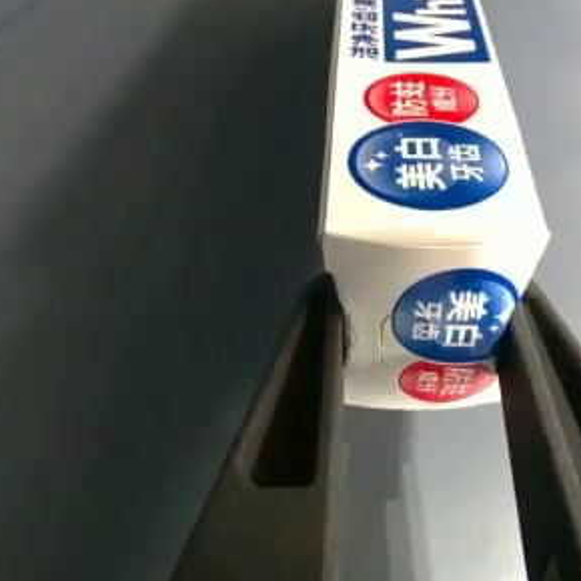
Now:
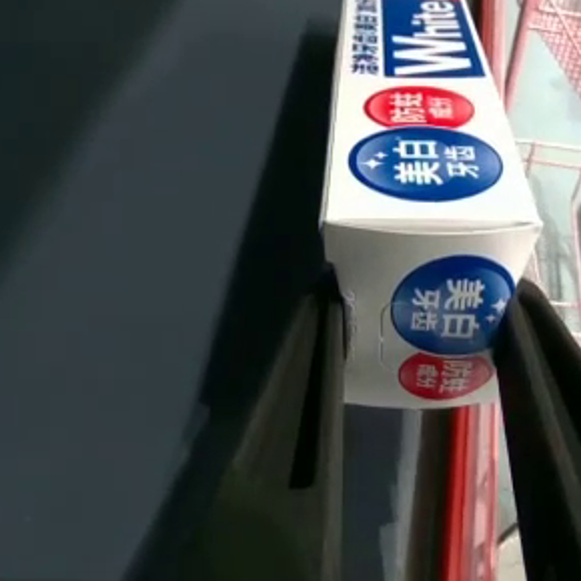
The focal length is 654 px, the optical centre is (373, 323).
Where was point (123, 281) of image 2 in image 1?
hidden
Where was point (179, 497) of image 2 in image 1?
hidden
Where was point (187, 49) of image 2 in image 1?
hidden
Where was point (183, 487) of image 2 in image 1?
hidden
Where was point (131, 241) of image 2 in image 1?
hidden
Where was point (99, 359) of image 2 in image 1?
hidden
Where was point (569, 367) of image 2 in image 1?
on the gripper
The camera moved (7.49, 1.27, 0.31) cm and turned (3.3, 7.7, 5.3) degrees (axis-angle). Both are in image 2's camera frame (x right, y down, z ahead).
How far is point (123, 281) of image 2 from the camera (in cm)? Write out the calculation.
Same point in image 1: hidden, so can't triangulate
Depth ≈ 19.3 cm
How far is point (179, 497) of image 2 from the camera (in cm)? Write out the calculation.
Same point in image 1: hidden, so can't triangulate
Depth ≈ 15.6 cm
